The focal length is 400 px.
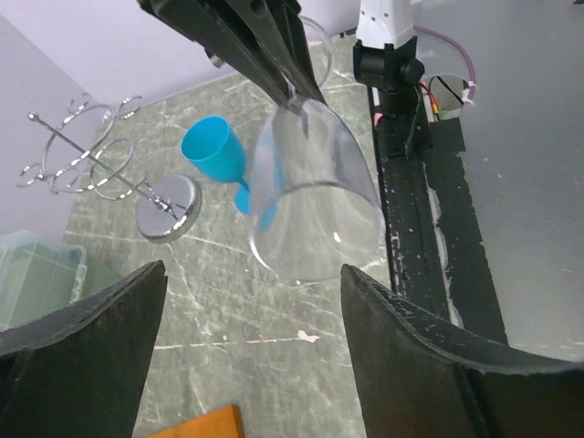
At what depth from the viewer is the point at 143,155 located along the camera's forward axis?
2.915 feet

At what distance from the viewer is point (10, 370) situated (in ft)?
0.183

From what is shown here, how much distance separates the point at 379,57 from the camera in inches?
21.47

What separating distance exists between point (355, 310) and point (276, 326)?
480 millimetres

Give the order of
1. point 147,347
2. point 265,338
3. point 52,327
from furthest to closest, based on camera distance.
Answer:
point 265,338 > point 147,347 > point 52,327

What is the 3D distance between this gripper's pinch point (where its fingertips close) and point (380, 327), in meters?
0.066

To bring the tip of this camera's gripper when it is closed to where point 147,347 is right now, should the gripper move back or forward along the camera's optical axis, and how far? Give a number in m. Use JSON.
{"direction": "back", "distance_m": 0.027}

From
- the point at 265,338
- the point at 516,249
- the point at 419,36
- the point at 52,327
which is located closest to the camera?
the point at 52,327

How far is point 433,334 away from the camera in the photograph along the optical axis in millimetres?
81

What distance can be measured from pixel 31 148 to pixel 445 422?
0.982m

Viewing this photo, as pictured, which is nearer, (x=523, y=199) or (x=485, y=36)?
(x=523, y=199)

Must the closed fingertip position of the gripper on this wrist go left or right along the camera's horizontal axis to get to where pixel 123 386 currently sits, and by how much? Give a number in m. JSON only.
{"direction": "left", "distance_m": 0.029}

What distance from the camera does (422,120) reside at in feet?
2.097

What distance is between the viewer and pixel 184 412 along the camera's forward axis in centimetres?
56.7

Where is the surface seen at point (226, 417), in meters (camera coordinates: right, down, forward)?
(-0.089, 0.268, 0.523)

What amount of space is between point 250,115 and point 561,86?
524 mm

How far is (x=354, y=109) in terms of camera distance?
2.342ft

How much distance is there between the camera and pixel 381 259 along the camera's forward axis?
0.566m

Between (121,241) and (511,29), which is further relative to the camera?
(121,241)

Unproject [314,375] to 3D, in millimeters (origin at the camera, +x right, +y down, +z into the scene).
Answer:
(29, 209, 526)

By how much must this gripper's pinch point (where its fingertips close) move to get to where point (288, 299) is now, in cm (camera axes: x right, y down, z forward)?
(1.0, 10.3, 44.3)

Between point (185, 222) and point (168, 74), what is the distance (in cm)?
44.2

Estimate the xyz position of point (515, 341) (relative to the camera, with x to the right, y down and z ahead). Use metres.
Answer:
(0.254, 0.140, 0.462)

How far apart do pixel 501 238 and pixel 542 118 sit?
195mm

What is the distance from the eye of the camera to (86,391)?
0.261ft

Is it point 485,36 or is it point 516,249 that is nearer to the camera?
point 516,249

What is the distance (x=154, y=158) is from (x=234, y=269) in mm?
376
